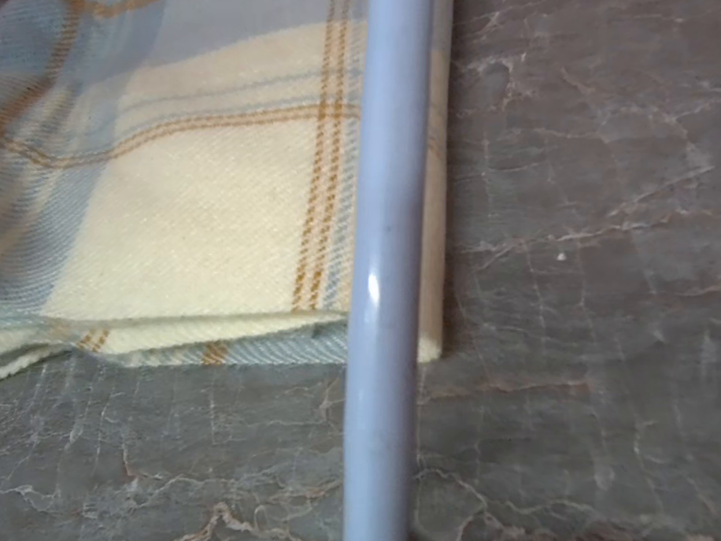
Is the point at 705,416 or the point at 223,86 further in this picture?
the point at 223,86

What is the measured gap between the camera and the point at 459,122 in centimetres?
21.4

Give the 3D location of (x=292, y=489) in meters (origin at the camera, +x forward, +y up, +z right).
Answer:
(0.155, -0.061, -0.020)

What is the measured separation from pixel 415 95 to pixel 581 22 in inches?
7.05

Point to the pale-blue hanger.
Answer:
(390, 178)

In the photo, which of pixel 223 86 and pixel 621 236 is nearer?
pixel 621 236

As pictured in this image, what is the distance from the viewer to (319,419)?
0.538 ft

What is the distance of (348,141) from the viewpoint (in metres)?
0.195

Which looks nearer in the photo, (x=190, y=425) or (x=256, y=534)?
(x=256, y=534)

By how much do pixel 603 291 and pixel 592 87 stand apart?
0.086 m

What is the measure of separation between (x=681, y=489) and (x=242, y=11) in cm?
25.1

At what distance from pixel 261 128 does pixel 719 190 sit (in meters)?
0.161

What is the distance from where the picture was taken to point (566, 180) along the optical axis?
7.18 inches

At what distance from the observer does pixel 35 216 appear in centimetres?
23.3

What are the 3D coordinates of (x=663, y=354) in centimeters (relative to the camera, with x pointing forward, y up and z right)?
(13.9, -2.2, 8.5)

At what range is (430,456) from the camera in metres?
0.146

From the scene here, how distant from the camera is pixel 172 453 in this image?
0.576 ft

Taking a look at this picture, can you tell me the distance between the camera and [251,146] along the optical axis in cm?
20.7
